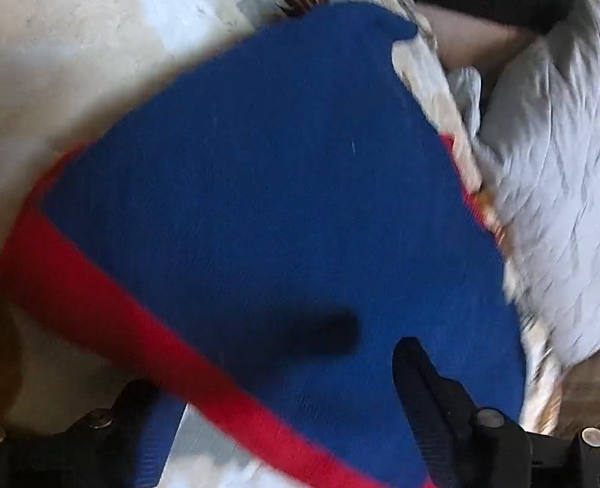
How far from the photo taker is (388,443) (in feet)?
0.479

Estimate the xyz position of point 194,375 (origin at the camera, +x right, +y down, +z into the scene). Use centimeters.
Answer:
(-2.8, 3.6, 9.6)

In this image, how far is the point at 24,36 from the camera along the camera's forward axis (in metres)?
0.080

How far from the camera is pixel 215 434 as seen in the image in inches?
4.60

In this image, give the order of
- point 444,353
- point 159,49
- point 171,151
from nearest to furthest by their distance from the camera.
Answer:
1. point 171,151
2. point 159,49
3. point 444,353

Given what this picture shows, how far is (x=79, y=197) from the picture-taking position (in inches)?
3.00

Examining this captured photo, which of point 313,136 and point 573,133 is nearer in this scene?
point 313,136

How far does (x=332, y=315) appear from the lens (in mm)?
130

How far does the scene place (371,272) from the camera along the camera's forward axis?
0.476 feet

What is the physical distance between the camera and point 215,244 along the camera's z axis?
0.100 metres

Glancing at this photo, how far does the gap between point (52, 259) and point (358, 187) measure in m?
0.107

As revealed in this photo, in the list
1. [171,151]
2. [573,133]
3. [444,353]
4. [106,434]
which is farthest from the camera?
[573,133]

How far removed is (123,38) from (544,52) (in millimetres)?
435

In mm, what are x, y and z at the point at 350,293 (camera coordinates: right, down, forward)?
(18, 18, 136)

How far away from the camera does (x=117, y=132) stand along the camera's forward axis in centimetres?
8.3

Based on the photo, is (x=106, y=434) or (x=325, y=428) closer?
(x=106, y=434)

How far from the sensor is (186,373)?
0.094m

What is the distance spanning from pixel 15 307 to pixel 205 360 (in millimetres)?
53

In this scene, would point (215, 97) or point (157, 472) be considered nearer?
point (157, 472)

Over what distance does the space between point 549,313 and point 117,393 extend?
0.566 metres

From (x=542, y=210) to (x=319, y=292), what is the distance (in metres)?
0.347

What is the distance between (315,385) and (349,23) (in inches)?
5.96

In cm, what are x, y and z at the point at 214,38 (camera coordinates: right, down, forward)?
(-3.5, -8.5, 13.7)
